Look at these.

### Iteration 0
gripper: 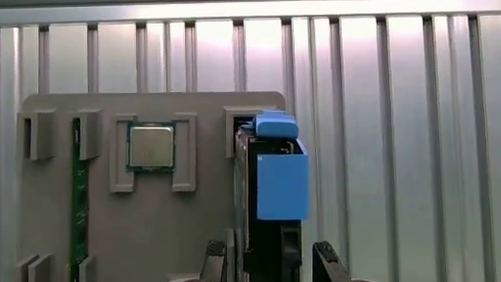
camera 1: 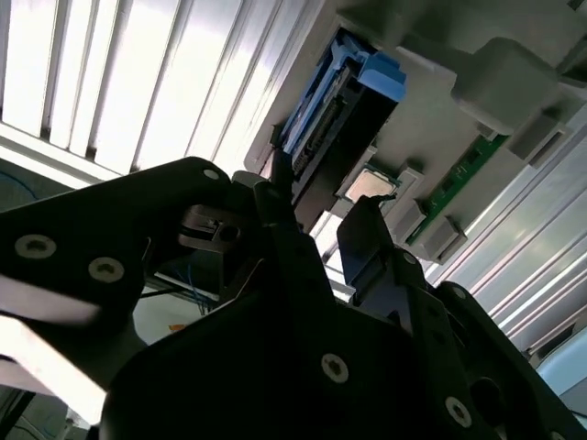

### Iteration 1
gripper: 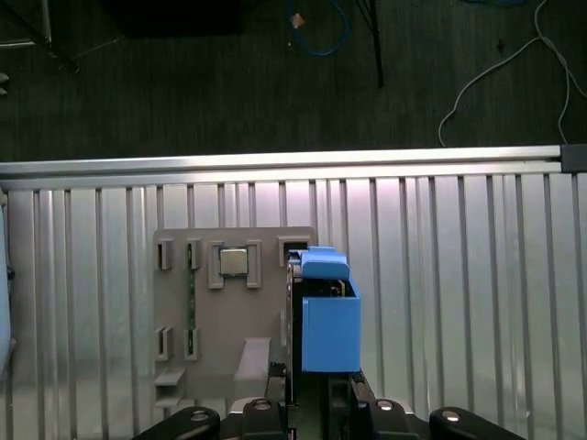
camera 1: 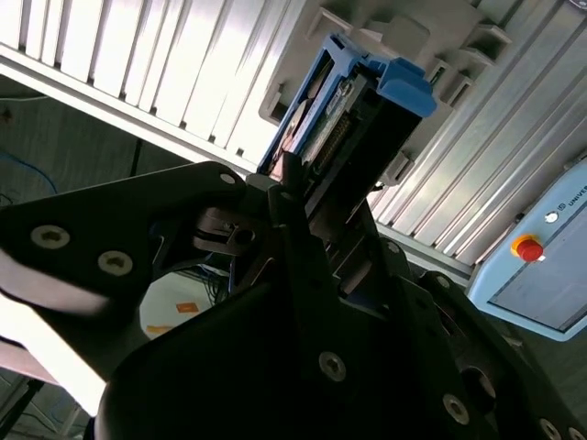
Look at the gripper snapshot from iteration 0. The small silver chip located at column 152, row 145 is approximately 0.033 metres in width.
